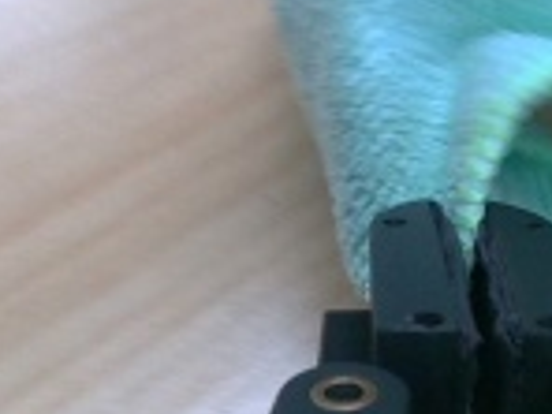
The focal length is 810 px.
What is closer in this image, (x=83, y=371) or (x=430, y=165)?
(x=430, y=165)

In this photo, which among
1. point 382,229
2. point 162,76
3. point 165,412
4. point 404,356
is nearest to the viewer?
point 404,356

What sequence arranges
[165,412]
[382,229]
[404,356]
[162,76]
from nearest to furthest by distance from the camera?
[404,356], [382,229], [165,412], [162,76]

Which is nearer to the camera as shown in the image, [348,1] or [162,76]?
[348,1]

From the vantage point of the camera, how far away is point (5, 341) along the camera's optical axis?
15.5cm

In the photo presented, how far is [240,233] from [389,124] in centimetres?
5.6

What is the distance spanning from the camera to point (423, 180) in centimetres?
11.8

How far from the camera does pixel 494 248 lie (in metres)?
0.101

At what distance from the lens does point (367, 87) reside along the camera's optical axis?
12.2 cm

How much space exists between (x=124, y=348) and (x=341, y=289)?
42 mm

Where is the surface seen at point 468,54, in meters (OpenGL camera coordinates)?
(0.029, 0.023, -0.122)

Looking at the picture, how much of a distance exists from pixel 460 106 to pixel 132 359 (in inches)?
3.01

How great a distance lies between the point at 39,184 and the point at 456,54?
95mm

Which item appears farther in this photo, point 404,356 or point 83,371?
point 83,371

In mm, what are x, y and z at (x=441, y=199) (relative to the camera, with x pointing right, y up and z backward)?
(24, 1, -117)

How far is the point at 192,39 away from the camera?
0.202 metres

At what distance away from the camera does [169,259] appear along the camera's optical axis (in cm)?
16.4

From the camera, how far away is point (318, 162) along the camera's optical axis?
17.8 centimetres

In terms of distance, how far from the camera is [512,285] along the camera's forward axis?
9.0 centimetres

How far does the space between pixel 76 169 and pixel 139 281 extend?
0.105 ft

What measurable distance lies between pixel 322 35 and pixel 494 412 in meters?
0.069

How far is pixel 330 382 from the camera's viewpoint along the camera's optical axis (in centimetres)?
7.8

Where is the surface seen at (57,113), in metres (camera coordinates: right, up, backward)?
(-0.046, 0.020, -0.189)
